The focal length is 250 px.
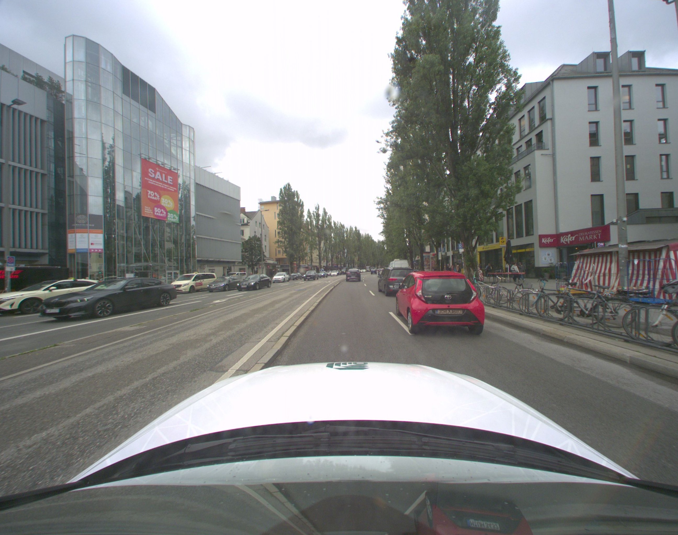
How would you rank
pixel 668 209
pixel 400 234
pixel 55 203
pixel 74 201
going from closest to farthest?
pixel 668 209 < pixel 74 201 < pixel 55 203 < pixel 400 234

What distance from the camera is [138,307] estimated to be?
11.4 metres

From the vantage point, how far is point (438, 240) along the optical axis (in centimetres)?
2409

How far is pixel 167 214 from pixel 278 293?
26.5 meters

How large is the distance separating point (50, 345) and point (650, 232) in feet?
108

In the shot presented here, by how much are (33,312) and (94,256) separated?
20.0m

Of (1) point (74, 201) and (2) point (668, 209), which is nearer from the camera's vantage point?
(2) point (668, 209)

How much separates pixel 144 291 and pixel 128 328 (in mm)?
6122

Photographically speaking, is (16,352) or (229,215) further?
(229,215)

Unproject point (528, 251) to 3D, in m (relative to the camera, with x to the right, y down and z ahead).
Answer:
(19.11, -1.43, 26.28)

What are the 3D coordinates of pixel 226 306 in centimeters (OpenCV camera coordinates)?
(-491, 166, 1060)

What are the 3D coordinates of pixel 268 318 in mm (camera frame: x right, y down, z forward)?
(-2184, 1510, 7337)

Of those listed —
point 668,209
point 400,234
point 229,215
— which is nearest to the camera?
point 668,209

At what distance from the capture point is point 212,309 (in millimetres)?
9723

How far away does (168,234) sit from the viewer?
32.9m

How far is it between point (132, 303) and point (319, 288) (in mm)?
10595

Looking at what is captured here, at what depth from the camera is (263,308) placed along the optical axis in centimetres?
947

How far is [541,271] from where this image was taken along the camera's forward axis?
24.4 metres

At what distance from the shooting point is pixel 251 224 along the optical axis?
6965 cm

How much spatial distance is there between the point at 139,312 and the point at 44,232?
26844 mm

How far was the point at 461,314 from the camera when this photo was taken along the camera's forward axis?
17.9 feet

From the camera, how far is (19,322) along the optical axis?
9638 millimetres

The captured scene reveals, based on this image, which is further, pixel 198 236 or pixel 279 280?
pixel 198 236
